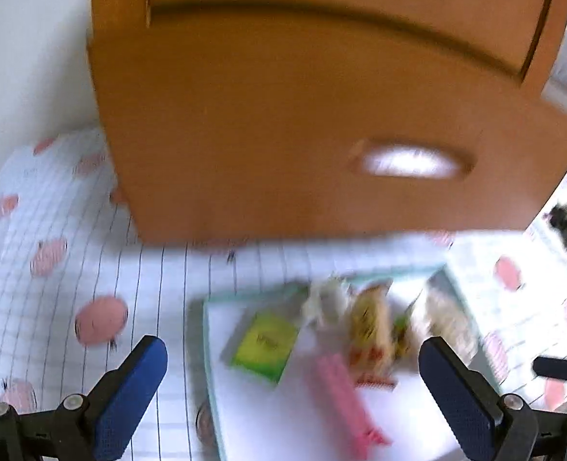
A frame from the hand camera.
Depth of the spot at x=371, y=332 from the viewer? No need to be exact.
Roughly 25 cm.

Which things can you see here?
A large brown box, a white tray holding several small colourful items, a patterned cloth and black gripper parts.

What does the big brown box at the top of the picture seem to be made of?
Cardboard

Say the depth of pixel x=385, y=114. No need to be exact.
15 cm.

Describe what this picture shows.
A gripper's black jaws reach in from the lower corners towards a pale tray of small objects, which sits on a patterned cloth in front of a brown box with a hand hole.

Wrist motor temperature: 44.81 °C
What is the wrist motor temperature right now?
The wrist motor temperature is 44.81 °C.

